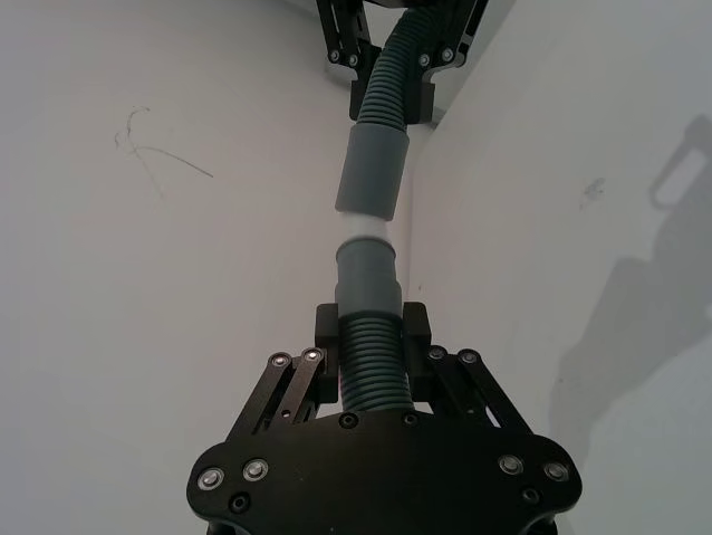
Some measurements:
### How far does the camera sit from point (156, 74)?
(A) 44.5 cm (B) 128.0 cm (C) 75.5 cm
C

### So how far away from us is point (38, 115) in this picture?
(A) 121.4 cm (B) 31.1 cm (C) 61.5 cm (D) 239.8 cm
C

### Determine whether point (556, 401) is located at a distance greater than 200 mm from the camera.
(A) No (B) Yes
B

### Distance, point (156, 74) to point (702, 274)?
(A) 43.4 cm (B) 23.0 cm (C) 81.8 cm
C

